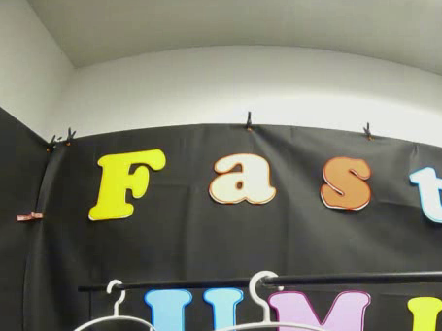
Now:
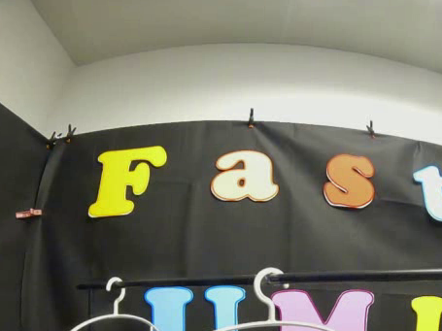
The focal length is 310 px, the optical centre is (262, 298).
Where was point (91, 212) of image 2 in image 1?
[92, 215]
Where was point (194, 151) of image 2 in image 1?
[193, 155]
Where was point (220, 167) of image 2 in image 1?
[218, 170]
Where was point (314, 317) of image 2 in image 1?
[311, 318]
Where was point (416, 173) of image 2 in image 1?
[412, 174]
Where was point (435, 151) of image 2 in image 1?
[432, 153]
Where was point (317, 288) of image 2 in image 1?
[313, 290]
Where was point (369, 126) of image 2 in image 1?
[366, 128]
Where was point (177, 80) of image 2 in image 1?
[175, 83]
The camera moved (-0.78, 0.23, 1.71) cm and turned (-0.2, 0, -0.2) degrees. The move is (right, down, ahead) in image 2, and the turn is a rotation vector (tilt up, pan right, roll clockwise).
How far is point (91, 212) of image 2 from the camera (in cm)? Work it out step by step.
Match in image 1: (92, 215)
Lens distortion: too large to triangulate
Depth by eye ≈ 103.4 cm
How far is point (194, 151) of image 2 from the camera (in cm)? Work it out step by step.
Match in image 1: (193, 155)
Lens distortion: too large to triangulate
Depth by eye ≈ 108.7 cm
